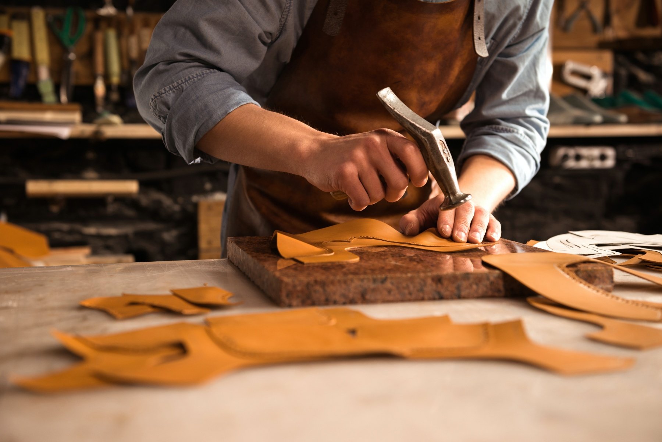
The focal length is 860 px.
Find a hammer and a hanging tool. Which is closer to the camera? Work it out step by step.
Hammer: pixel (426, 148), depth ≈ 86.2 cm
Hanging tool: pixel (68, 45), depth ≈ 185.4 cm
Compare the depths: 86.2 < 185.4
Closer to the camera: hammer
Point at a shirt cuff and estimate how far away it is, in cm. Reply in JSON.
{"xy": [196, 110], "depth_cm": 93.6}
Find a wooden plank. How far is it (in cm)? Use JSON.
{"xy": [81, 187], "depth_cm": 183.7}
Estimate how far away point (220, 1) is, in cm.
95.3
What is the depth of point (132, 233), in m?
2.01
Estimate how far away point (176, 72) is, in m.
0.95
